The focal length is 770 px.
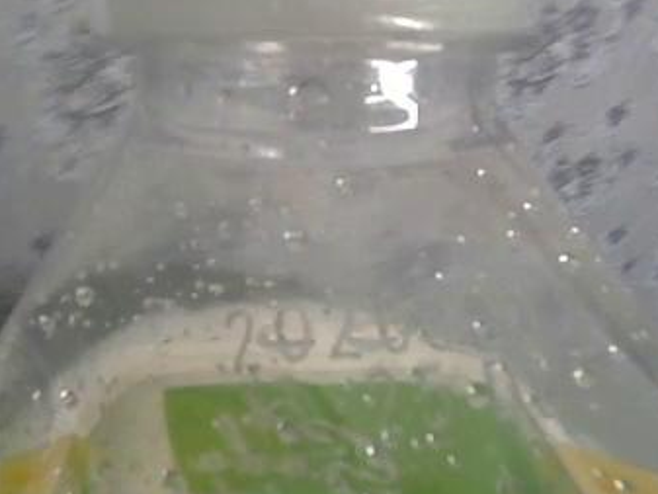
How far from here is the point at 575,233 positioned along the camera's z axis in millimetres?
411

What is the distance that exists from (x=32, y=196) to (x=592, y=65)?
0.24 m

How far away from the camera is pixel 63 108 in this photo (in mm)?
275

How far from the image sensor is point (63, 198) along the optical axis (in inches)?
11.86

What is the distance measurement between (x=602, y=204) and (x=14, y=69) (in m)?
0.29

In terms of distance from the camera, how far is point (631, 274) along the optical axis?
17.90 inches

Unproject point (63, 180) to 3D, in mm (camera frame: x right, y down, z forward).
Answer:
(-103, -26, 296)

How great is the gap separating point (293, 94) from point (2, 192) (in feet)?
0.67

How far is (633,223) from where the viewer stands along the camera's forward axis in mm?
423

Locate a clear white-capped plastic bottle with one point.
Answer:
[338, 375]

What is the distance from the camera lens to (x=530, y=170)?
14.56 inches

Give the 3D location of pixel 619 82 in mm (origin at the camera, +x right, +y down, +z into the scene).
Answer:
(134, -76, 350)

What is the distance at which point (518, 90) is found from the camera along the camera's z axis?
33.5 centimetres

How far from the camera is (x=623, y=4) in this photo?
0.32m
